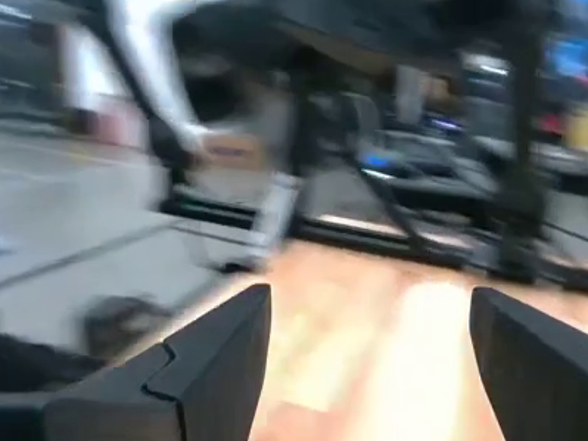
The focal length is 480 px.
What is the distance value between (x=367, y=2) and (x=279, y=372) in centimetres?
31.2

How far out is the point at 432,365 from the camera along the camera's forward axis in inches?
17.34

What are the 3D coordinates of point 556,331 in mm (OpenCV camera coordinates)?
(44, 18, 76)

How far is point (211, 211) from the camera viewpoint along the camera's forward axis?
78.3cm

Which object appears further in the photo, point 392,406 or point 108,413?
point 392,406

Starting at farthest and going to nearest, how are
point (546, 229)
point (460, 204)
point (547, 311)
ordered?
point (460, 204) > point (546, 229) > point (547, 311)

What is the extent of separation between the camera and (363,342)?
47.5 cm

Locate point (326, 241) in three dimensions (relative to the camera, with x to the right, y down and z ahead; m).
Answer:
(0.052, 0.032, 0.746)

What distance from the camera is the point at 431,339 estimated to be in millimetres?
486

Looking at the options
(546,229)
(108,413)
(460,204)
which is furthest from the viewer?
(460,204)

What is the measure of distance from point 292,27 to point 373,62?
0.137ft

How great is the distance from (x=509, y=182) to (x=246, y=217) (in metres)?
0.396

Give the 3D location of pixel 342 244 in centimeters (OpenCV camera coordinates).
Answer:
(7.6, 3.7, 73.7)

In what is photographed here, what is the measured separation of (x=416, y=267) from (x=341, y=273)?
122 millimetres

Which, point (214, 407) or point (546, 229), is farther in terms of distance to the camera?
point (546, 229)

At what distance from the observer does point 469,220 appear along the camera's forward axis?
0.907m

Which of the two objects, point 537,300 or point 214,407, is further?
point 537,300

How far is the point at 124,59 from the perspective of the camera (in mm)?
727

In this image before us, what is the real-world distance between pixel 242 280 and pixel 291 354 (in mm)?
173

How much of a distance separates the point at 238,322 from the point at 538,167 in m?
0.647

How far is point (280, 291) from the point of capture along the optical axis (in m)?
0.579

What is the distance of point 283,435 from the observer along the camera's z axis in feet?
1.130

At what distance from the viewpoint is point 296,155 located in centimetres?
72.0
